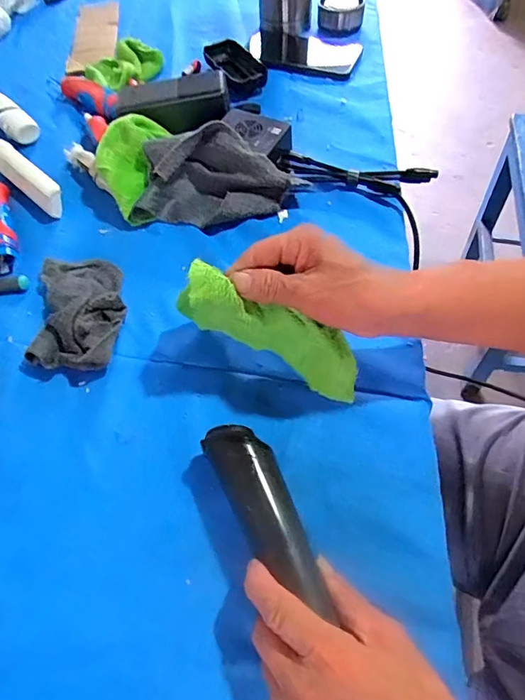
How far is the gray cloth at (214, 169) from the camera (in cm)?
47.2
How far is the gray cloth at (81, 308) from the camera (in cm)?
41.5
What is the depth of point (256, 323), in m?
0.333
